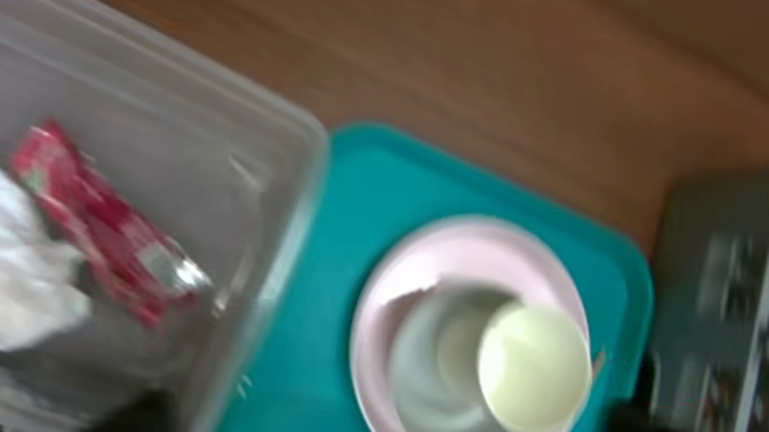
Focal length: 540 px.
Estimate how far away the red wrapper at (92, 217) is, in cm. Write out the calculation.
Real size ≈ 12.8 cm
Edges: (20, 144), (179, 304)
Size in pixels = √((179 − 20)² + (304 − 144)²) = 226 px
Distance = focal length × real size ÷ size in pixels = 540 × 12.8 ÷ 226 = 30.6 cm
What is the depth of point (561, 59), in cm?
46.0
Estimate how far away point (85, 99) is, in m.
0.34
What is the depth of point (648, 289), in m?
0.44
